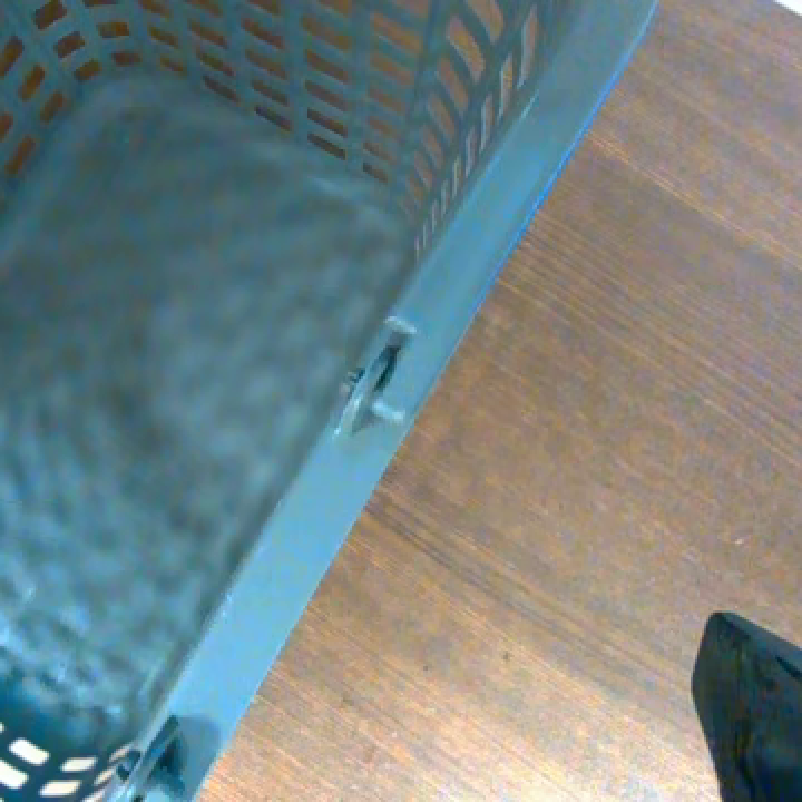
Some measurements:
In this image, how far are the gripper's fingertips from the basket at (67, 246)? Roughly 38.9 cm.
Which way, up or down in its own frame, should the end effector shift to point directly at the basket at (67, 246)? Down.
